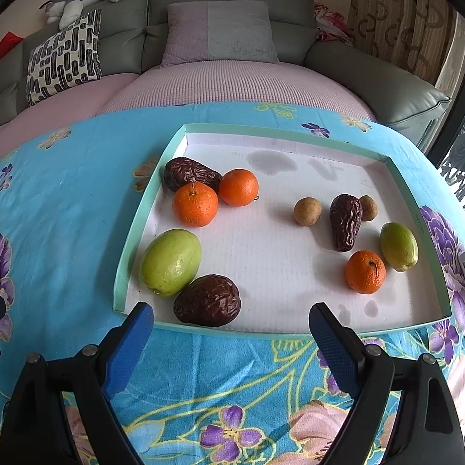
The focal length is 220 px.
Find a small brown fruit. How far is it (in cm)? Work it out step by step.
Location: (307, 209)
Endpoints: (295, 205), (319, 217)
Apparent size = √((319 - 295)² + (217 - 205)²) = 27 px
Real size ≈ 2.4 cm
Depth = focal length · real size / apparent size = 220 · 2.4 / 27 = 19.6 cm
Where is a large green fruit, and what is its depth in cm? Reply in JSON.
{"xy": [172, 259], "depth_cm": 13.8}
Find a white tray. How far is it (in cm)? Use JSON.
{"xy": [285, 267], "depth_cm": 17.4}
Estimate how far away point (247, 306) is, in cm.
15.7
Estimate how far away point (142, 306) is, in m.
0.102
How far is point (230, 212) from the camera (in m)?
0.201
